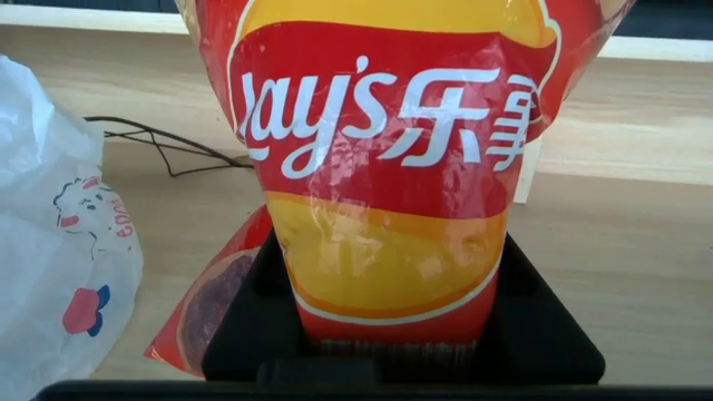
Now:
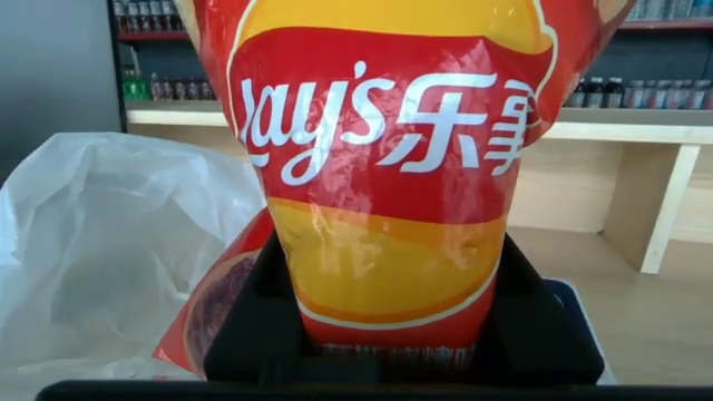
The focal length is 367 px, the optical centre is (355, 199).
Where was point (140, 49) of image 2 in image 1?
out of view
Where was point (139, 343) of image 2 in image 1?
out of view
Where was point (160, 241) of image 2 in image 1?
out of view
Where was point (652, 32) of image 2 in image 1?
out of view
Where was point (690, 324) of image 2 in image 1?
[537, 248]
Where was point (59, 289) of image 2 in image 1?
out of view
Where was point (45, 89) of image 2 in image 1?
out of view
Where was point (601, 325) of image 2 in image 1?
hidden
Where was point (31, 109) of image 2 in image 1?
out of view
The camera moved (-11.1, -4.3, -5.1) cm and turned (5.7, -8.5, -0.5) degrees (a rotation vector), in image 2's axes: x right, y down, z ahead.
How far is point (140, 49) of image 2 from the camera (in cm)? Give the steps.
Same point in image 1: out of view, so can't triangulate
Estimated depth: about 205.4 cm
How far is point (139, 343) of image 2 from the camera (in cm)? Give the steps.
Same point in image 1: out of view, so can't triangulate
Estimated depth: about 32.2 cm
